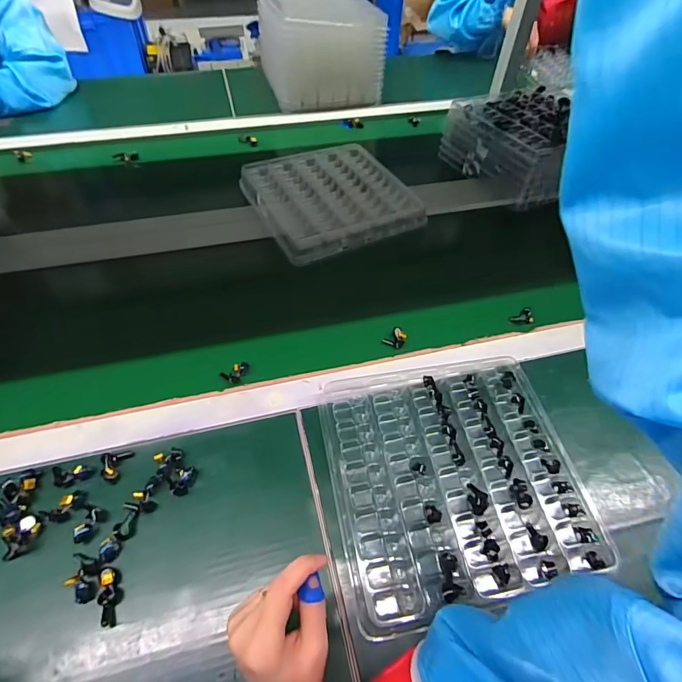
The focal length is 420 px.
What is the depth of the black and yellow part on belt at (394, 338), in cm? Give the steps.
Edge pixels: (401, 328), (385, 345)
Physical span ≈ 3.3 cm
Span in the image = √((401 − 385)² + (345 − 328)²) = 23 px
Distance from the camera = focal length × physical span / span in the image = 420 × 3.3 / 23 = 60.3 cm
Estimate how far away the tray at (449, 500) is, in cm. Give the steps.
Edge pixels: (347, 568), (601, 519)
Physical span ≈ 28.9 cm
Span in the image = √((601 − 347)² + (568 − 519)²) = 259 px
Distance from the camera = focal length × physical span / span in the image = 420 × 28.9 / 259 = 46.9 cm
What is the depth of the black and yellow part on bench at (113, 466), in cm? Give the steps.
Edge pixels: (100, 457), (133, 456)
Physical span ≈ 3.6 cm
Span in the image = √((133 − 100)² + (457 − 456)²) = 33 px
Distance from the camera = focal length × physical span / span in the image = 420 × 3.6 / 33 = 45.8 cm
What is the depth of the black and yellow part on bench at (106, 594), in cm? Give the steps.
Edge pixels: (107, 567), (107, 627)
Physical span ≈ 5.6 cm
Span in the image = 627 − 567 = 60 px
Distance from the camera = focal length × physical span / span in the image = 420 × 5.6 / 60 = 39.2 cm
